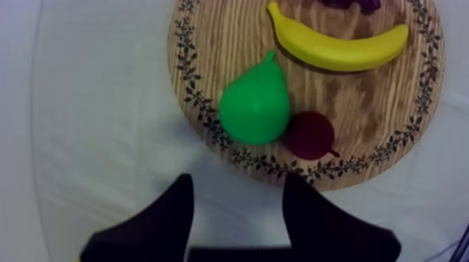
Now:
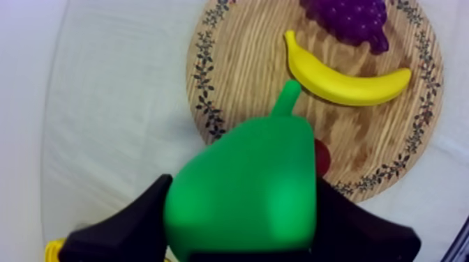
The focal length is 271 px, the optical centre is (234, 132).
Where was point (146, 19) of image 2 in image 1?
[119, 19]
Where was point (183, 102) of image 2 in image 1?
[171, 97]
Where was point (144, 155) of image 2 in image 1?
[139, 162]
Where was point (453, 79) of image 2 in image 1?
[452, 29]
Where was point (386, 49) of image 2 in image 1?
[378, 6]
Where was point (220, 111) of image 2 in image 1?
[212, 101]
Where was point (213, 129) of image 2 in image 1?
[206, 122]
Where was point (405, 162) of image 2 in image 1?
[418, 125]
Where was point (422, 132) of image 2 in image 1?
[430, 89]
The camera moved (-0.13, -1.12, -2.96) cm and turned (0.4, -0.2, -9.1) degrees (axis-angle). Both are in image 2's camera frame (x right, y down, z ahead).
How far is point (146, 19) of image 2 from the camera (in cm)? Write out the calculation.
Same point in image 1: (119, 19)
Lens distortion: too large to triangulate
Depth by eye ≈ 33.9 cm
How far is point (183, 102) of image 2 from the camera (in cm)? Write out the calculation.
Same point in image 1: (171, 97)
Lens distortion: small
Corrected for the turn = (171, 97) rotated by (-0.4, 0.2, 9.1) degrees = (178, 90)
Shift in y = 90 − 102 = -12 px
Pixels from centre = 90 − 132 = -42 px
Depth = (focal length × move down − pixels from centre × move ahead) / shift = (271 × (-1.12) − (-42) × (-2.96)) / (-12) = (-303.52 − 124.32) / (-12) = -427.84 / (-12) = 35.7 cm
